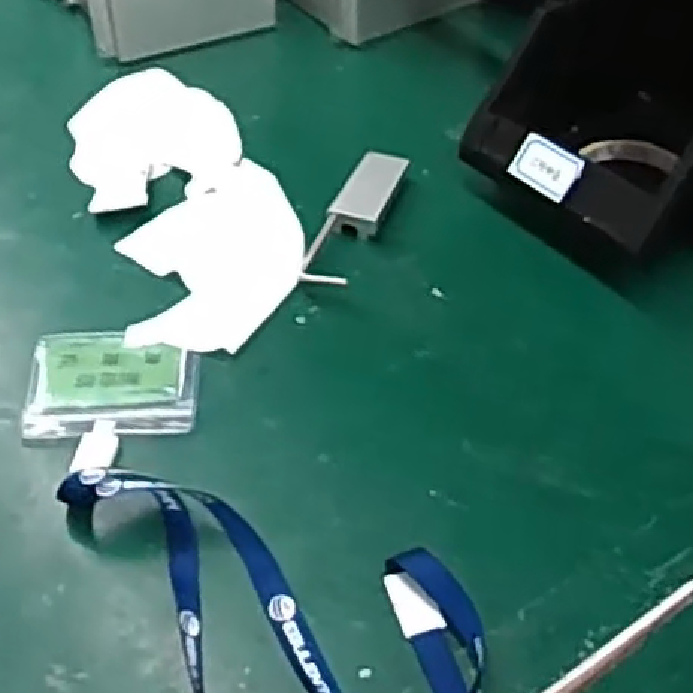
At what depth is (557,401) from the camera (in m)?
0.579

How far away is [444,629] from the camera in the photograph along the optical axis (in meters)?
0.470

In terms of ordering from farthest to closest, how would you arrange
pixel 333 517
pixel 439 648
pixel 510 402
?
1. pixel 510 402
2. pixel 333 517
3. pixel 439 648

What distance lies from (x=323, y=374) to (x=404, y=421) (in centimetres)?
5.8

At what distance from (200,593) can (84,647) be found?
60 mm

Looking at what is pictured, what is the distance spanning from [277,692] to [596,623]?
0.155 metres

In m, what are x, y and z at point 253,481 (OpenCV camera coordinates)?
(-0.050, 0.073, 0.534)

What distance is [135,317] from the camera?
0.620 m

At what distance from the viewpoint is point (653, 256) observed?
0.618 m

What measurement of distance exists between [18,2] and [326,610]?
2.225 feet

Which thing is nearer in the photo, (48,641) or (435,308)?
(48,641)

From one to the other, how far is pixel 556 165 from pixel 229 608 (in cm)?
34.9

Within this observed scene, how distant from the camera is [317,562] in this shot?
0.503 m

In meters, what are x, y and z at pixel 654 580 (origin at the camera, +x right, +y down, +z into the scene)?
(0.152, 0.115, 0.493)

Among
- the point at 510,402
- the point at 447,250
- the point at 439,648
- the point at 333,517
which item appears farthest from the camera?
the point at 447,250

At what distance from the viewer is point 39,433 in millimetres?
547

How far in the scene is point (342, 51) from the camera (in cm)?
86.0

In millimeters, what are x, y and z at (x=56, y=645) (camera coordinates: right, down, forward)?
(-137, 141, 466)

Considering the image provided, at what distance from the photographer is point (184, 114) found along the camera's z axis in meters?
0.737

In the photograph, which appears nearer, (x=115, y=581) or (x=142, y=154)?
(x=115, y=581)

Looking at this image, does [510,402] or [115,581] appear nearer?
[115,581]

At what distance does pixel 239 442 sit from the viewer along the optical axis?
1.813 ft

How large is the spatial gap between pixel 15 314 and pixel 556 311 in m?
0.339
